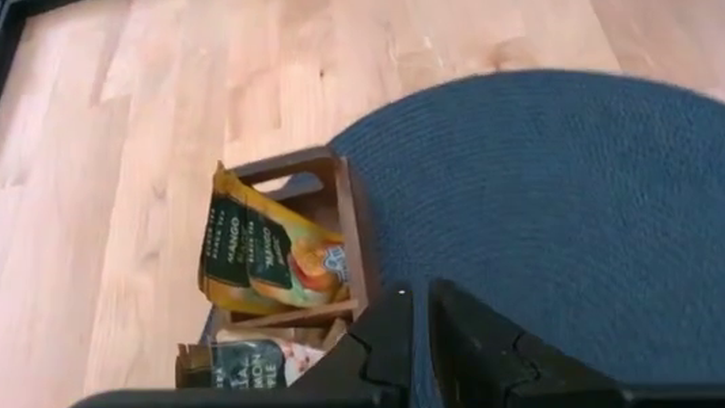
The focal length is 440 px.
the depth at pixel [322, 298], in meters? about 0.218 m
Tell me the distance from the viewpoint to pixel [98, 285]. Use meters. about 0.314 m
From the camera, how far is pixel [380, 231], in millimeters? about 268 mm
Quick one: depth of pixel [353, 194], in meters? about 0.235 m
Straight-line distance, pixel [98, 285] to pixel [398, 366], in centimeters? about 31.8 cm
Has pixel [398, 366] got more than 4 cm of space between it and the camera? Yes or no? yes
